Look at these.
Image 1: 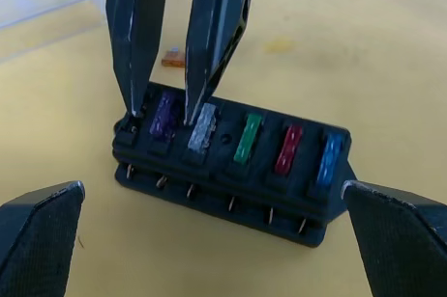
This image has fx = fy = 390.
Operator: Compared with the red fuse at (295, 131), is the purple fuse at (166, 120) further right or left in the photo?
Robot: left
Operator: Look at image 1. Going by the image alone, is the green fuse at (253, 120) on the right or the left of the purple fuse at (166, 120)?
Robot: right
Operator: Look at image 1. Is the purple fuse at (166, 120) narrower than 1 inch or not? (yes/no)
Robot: yes
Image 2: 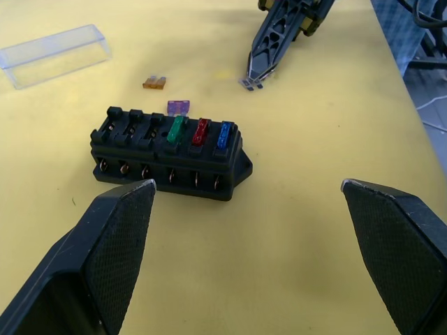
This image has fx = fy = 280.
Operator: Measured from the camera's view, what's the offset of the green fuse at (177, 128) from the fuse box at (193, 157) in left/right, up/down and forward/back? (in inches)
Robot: left by 0.4 / up by 0.7 / forward by 0.2
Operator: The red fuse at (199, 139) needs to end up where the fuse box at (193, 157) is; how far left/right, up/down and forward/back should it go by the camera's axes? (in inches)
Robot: left by 0.1 / down by 0.4 / back by 0.0
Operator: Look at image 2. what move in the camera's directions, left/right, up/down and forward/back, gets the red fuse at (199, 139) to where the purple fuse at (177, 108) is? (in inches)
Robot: left by 0.9 / up by 1.3 / forward by 2.6
